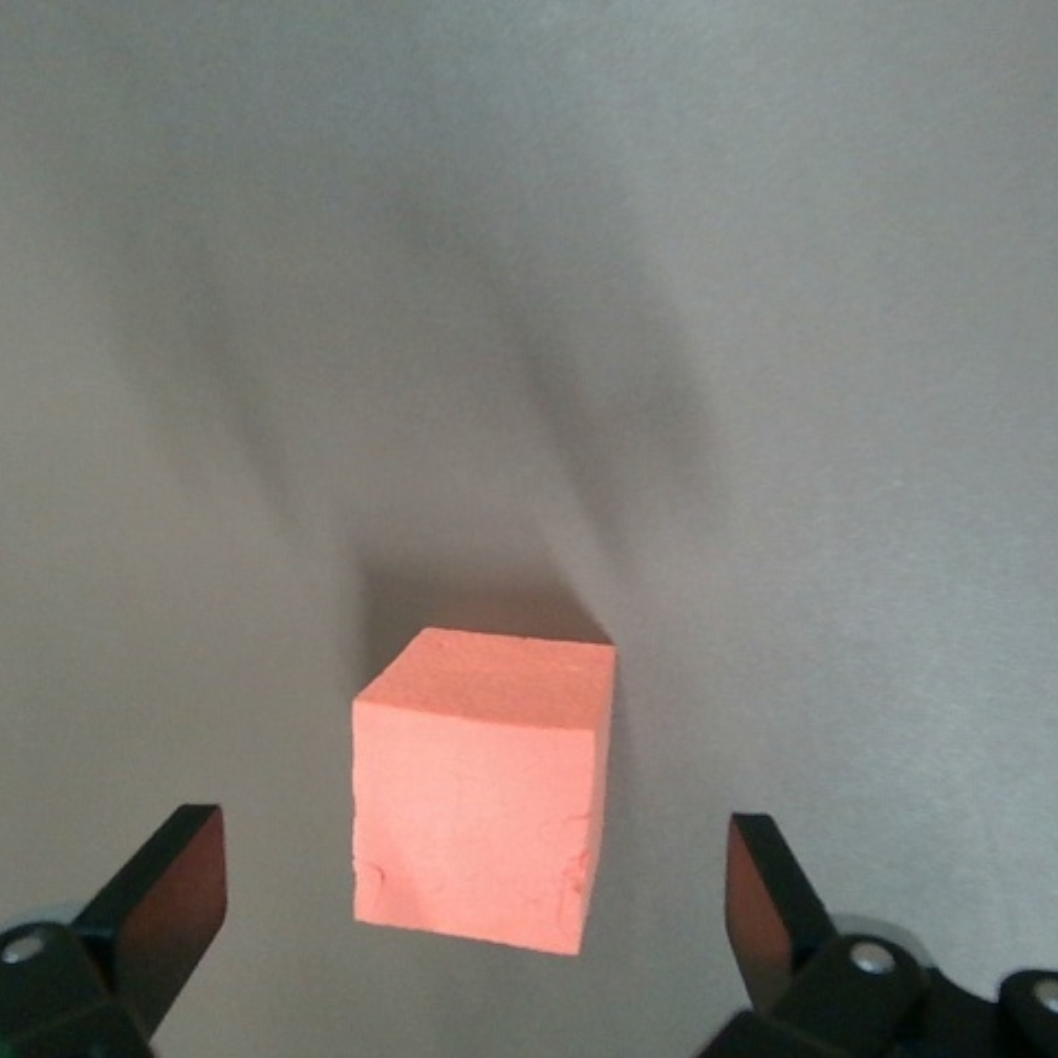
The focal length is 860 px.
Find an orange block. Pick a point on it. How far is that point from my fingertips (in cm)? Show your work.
Where the fingertips would meet: at (477, 861), depth ≈ 16.4 cm
Orange block: at (483, 812), depth ≈ 20.2 cm
Ahead = object depth - fingertip depth = 20.2 - 16.4 = 3.8 cm
Right of the fingertips ≈ -0.1 cm
Down from the fingertips ≈ 0.3 cm
Straight-line distance = √(ahead² + right² + down²) = √(3.8² + (-0.1)² + 0.3²) = 3.8 cm
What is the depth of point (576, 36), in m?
0.220
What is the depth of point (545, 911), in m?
0.205
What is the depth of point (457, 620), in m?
0.258
